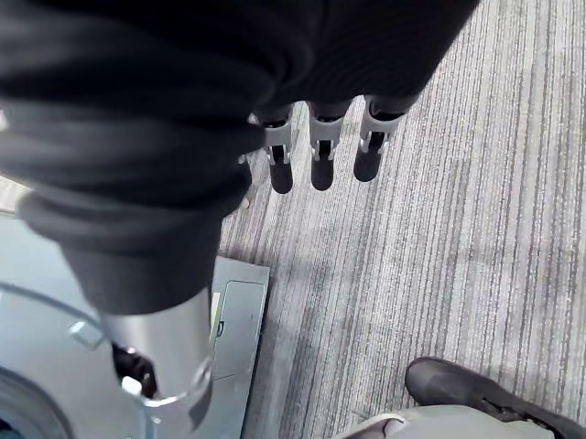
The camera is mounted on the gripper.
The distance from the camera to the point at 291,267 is 51 cm.
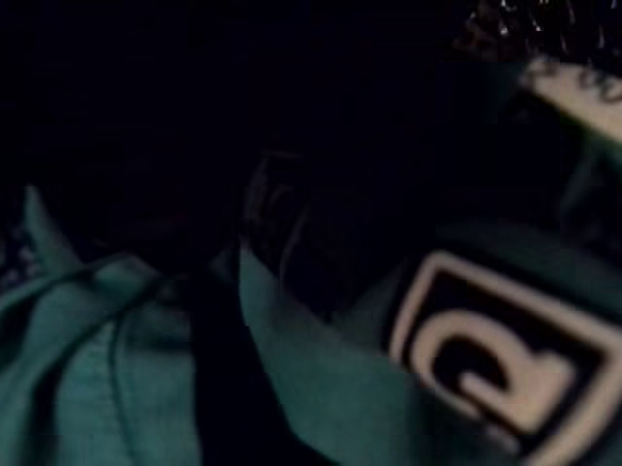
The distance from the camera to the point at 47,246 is 8 cm.
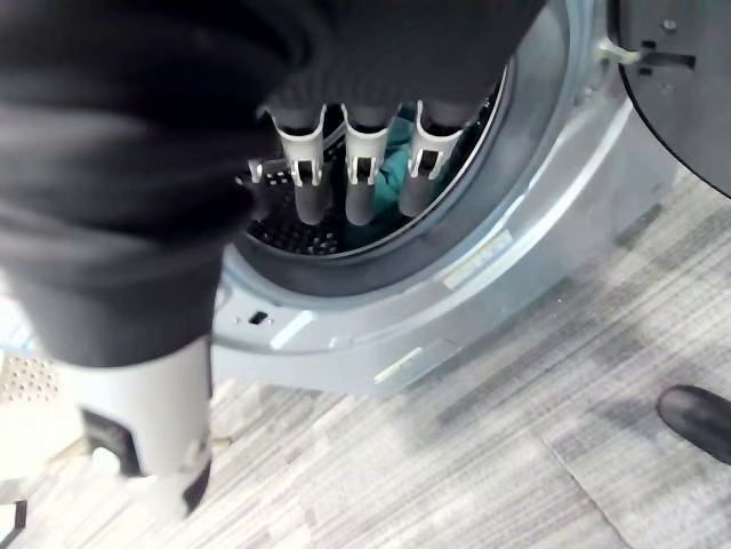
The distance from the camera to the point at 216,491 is 82 cm.
